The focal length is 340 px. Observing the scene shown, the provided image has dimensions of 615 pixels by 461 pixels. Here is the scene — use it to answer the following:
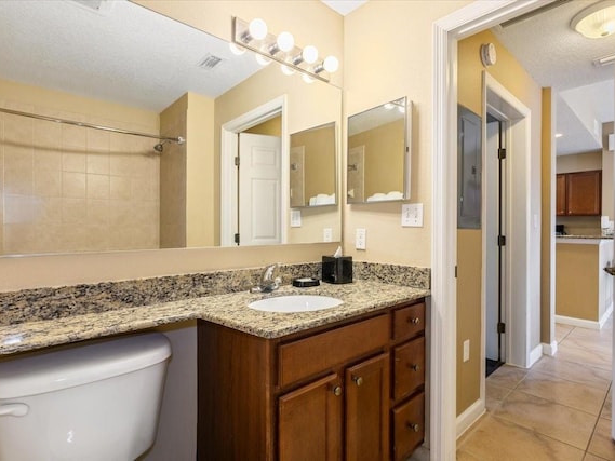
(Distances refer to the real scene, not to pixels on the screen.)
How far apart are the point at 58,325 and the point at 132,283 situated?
0.27m

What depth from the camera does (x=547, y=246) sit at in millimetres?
3011

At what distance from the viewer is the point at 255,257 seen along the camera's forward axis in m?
1.69

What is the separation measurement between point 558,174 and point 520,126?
14.9ft

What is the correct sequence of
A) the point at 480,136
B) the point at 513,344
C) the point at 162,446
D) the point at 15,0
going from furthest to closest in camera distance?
1. the point at 513,344
2. the point at 480,136
3. the point at 162,446
4. the point at 15,0

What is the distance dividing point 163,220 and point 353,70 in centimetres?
137

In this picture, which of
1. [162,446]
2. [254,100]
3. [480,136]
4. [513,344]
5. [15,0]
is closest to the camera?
[15,0]

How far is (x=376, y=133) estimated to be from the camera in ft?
5.98

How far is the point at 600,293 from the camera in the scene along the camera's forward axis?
368 cm

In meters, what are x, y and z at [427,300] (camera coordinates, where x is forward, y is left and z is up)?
(1.62, -0.57, -0.33)

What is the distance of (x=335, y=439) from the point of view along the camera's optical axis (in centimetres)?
118

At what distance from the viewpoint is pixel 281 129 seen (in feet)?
6.08

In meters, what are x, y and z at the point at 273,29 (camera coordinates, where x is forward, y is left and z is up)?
(1.73, 0.17, 1.02)

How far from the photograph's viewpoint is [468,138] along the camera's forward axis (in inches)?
78.7

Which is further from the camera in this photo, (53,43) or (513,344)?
(513,344)

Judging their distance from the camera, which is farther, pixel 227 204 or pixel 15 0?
pixel 227 204

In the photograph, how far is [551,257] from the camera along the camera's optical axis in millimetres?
3029

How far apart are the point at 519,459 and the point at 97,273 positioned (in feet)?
6.92

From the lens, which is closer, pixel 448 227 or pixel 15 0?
pixel 15 0

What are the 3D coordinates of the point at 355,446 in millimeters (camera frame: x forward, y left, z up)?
(1244, -173, -787)

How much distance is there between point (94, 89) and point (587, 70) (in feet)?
11.4

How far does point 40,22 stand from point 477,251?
230 cm

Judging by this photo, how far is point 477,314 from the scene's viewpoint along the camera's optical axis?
82.9 inches
